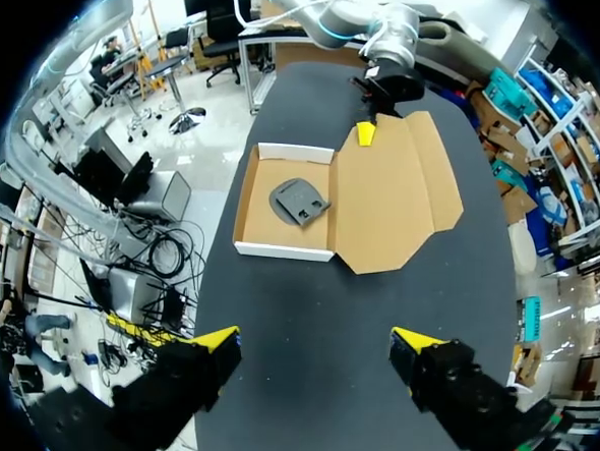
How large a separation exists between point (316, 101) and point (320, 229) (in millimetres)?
366

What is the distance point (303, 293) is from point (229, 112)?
1817mm

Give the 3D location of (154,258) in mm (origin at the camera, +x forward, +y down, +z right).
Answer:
(957, 151, -799)

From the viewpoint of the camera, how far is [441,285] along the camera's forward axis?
315 mm

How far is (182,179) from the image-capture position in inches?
40.16

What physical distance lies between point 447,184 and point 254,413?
0.423 m

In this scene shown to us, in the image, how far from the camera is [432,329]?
28.4 cm

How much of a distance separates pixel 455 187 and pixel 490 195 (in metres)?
0.407

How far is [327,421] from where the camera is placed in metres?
0.225

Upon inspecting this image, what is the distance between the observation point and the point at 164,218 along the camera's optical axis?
98.0 cm

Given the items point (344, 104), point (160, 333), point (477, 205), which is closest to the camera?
point (477, 205)

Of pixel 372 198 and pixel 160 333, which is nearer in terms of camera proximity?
pixel 372 198

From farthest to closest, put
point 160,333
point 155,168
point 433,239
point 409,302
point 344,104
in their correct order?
point 155,168, point 160,333, point 344,104, point 433,239, point 409,302

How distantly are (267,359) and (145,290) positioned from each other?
2.759ft

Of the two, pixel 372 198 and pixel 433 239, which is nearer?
pixel 372 198

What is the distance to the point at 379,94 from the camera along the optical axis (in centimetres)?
29.6

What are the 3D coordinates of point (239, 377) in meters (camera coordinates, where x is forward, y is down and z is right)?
(0.255, 0.226, -0.097)

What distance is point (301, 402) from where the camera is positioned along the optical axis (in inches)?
9.46

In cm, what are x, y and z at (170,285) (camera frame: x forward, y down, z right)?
(91.7, 28.5, -67.1)

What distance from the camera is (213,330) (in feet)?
0.929

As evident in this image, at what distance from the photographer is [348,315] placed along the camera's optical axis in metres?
0.297

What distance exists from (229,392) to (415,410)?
12.69 inches

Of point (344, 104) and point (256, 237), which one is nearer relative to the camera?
point (256, 237)
